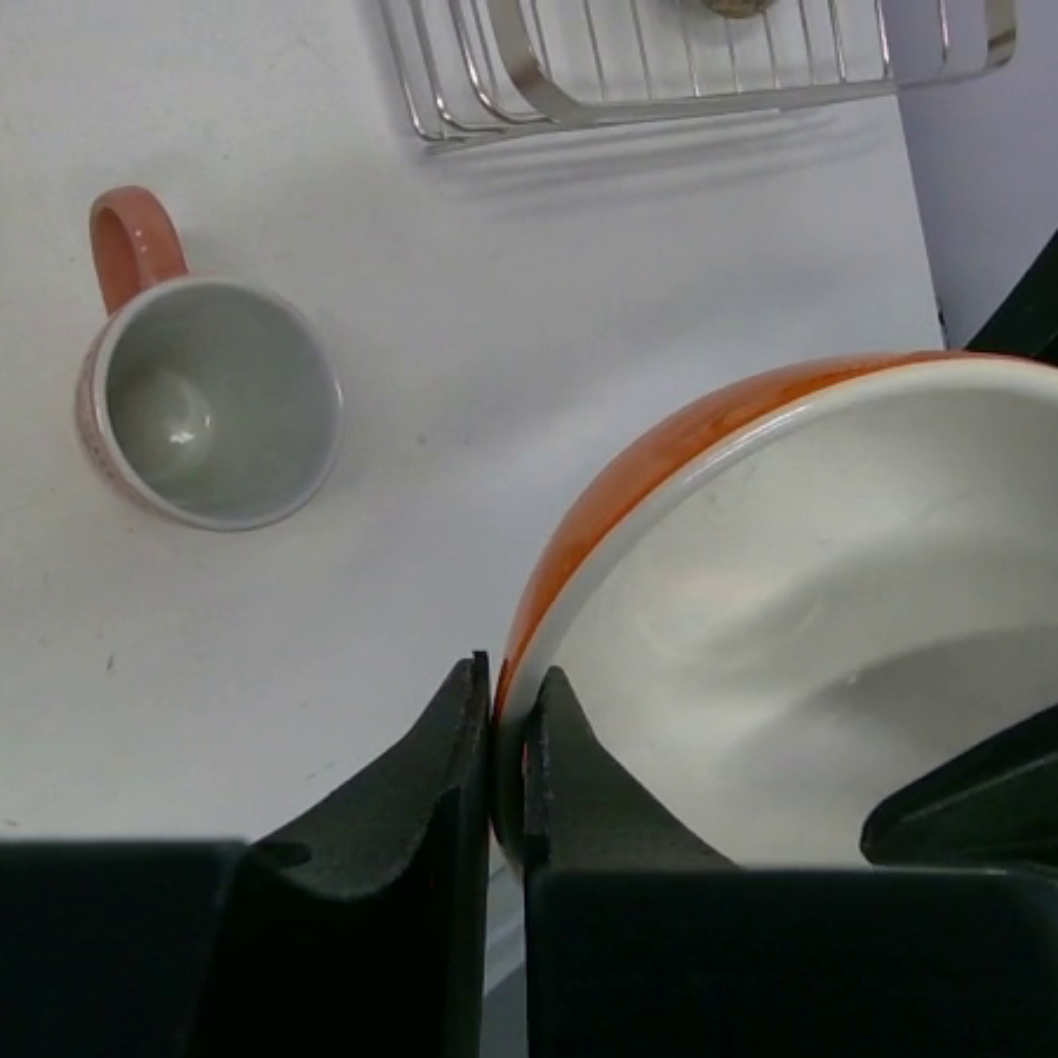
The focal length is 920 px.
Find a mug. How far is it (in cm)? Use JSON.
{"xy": [208, 405], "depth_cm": 32.6}
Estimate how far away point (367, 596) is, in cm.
37.3
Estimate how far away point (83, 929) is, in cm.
3.1
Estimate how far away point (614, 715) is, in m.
0.17
